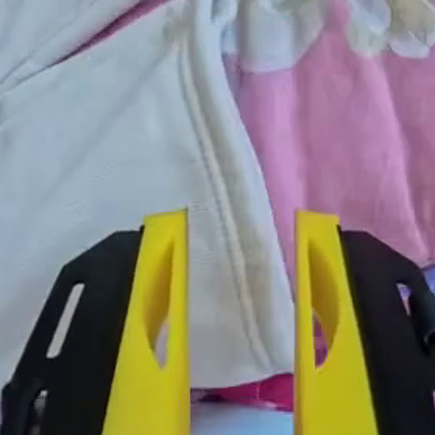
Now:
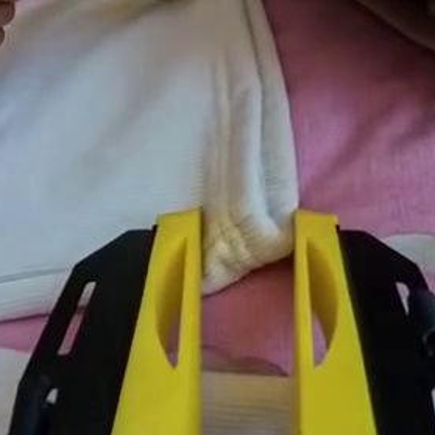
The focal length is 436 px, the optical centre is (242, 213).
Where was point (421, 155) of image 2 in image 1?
out of view
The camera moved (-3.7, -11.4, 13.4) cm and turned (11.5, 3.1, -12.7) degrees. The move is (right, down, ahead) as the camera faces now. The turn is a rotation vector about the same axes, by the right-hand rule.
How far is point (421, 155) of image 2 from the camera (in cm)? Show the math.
In image 1: out of view, so can't triangulate
Depth ~ 14.8 cm
